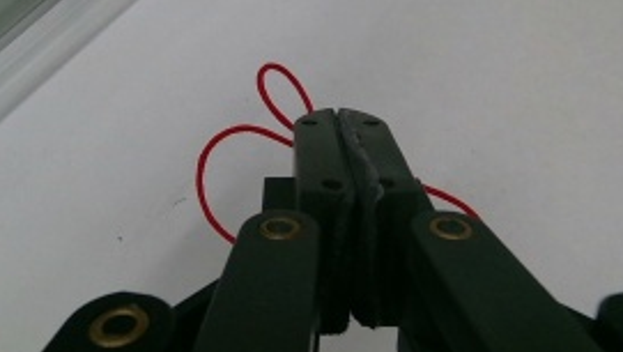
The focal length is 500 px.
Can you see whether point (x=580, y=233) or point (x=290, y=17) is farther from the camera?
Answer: point (x=290, y=17)
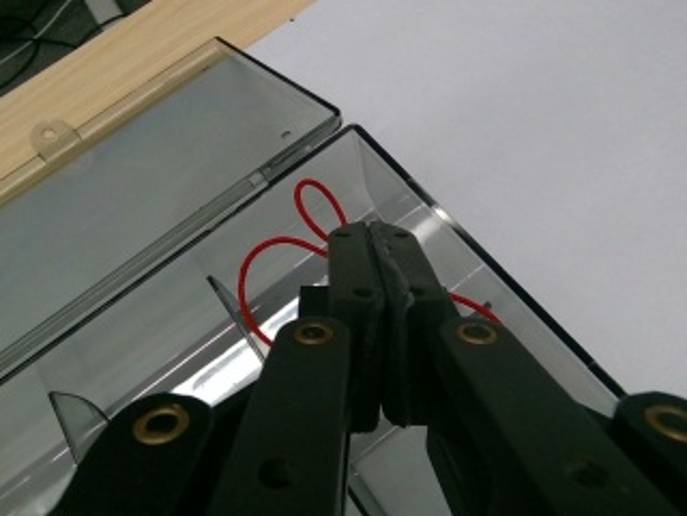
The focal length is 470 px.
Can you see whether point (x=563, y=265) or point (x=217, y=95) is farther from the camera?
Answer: point (x=217, y=95)
